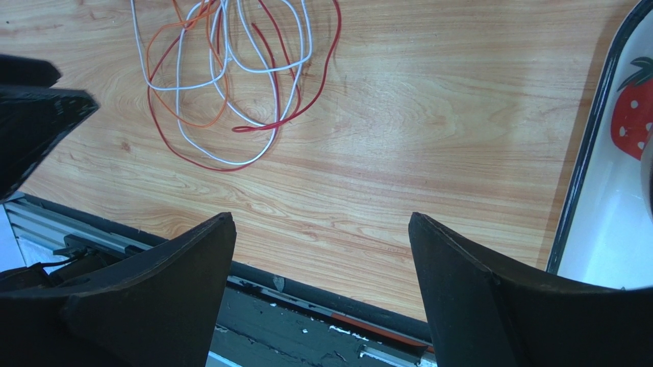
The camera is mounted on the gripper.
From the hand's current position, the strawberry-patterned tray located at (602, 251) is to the right.
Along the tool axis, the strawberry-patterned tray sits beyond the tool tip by 0.5 inches.
